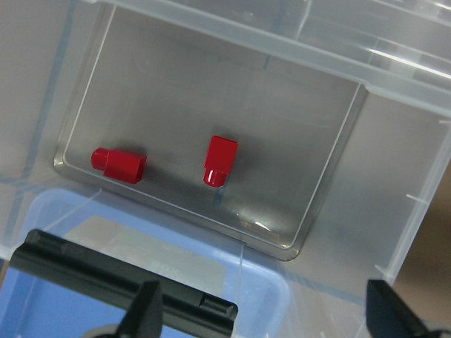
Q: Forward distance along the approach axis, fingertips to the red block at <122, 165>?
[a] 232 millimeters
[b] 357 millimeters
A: a
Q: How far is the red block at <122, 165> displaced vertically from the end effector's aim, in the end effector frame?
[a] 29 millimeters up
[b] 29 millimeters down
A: a
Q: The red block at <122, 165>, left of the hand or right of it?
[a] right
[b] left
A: b
